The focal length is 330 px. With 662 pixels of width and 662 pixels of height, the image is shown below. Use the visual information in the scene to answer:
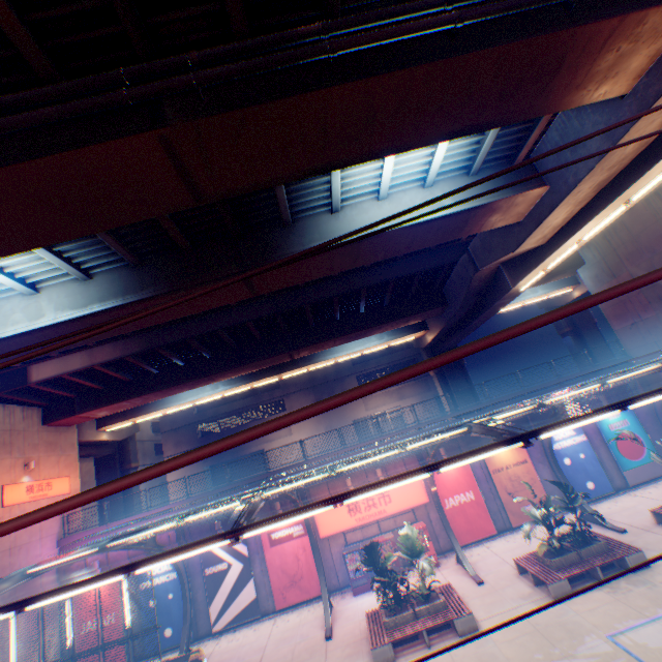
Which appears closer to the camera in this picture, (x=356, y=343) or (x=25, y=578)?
(x=25, y=578)

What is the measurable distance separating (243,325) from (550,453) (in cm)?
1924

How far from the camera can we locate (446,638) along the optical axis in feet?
39.5

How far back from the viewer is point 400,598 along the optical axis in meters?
13.2

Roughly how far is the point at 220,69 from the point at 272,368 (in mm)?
22657

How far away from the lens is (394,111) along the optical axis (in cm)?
716

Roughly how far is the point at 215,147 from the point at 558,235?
1391cm

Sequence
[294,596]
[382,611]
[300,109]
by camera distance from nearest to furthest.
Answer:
[300,109] < [382,611] < [294,596]

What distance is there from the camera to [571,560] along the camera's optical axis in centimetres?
1317

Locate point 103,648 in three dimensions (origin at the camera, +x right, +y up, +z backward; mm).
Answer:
(-9946, -13888, -14500)

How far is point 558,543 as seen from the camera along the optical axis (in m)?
13.1

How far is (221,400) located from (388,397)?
21604mm

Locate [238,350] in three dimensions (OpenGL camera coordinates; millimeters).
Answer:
(-6140, -1269, -21953)

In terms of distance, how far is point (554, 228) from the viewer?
13.6 meters

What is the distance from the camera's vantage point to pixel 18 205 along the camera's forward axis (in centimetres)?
660

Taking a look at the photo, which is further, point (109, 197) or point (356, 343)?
point (356, 343)

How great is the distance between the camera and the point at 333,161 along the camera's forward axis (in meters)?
7.97

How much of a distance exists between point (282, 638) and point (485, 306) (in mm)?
20711

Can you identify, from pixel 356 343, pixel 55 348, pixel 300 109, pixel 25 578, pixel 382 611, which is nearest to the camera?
pixel 55 348

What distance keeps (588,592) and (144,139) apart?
19.3 metres

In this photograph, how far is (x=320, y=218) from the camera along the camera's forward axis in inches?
463

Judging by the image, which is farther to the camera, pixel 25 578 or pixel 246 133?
pixel 25 578

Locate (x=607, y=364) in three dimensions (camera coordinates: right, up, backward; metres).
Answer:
(18.26, -2.22, -21.84)
